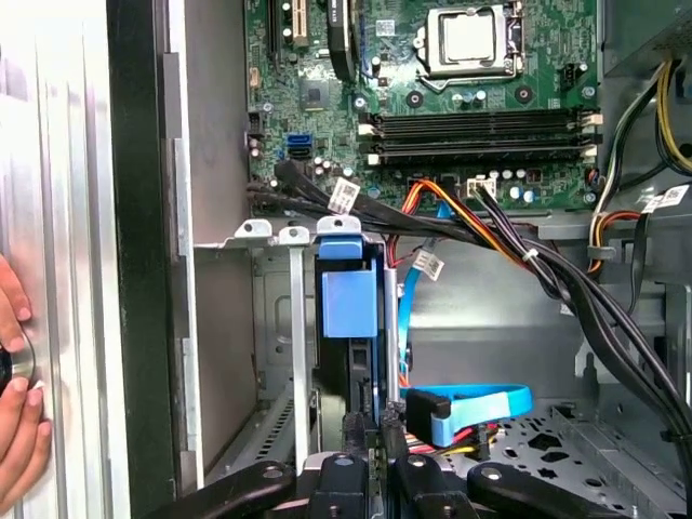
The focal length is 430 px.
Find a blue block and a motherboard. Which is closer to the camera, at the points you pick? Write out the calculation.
Blue block: pixel (349, 292), depth ≈ 16.9 cm
Motherboard: pixel (462, 94), depth ≈ 29.8 cm
Comparison: 16.9 < 29.8
Closer: blue block
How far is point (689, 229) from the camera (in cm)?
21.0
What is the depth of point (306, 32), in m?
0.295
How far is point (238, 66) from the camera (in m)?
0.296
